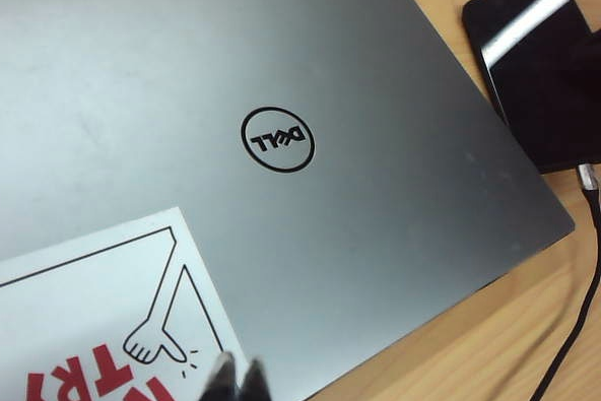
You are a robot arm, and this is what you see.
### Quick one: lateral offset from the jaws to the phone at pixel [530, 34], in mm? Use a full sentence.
The lateral shift required before the jaws line up with the phone at pixel [530, 34] is 196 mm right.

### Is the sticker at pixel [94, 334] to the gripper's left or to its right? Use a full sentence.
With the gripper as reference, the sticker at pixel [94, 334] sits to the left.

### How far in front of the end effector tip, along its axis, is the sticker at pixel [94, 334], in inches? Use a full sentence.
The axial distance from the jaws to the sticker at pixel [94, 334] is 2.3 in.

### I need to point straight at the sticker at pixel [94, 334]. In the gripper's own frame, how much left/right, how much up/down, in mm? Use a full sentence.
The sideways and vertical offset from the gripper's axis to the sticker at pixel [94, 334] is 61 mm left and 48 mm down.

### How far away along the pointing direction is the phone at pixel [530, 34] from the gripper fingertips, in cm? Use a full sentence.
Along the gripper's pointing direction, the phone at pixel [530, 34] lies ahead of the fingertips by 31.1 cm.

